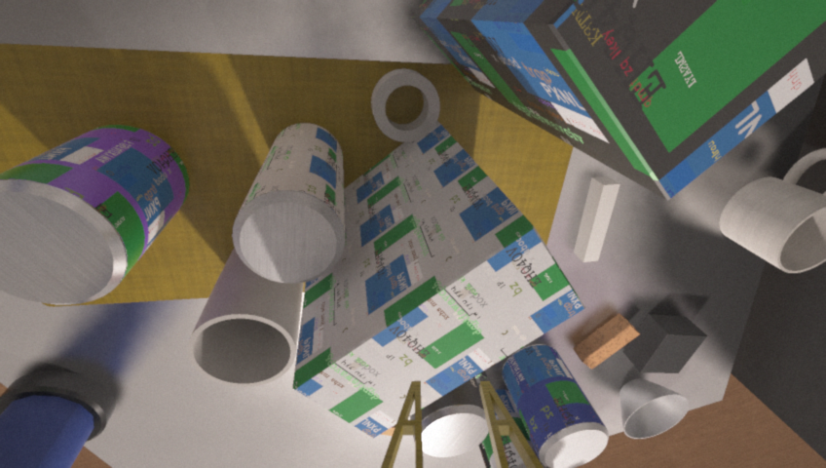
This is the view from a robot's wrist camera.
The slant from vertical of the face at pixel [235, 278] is 1°.
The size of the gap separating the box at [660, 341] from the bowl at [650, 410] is 3 cm.
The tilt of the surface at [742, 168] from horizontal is 0°.
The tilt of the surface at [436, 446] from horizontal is 0°.
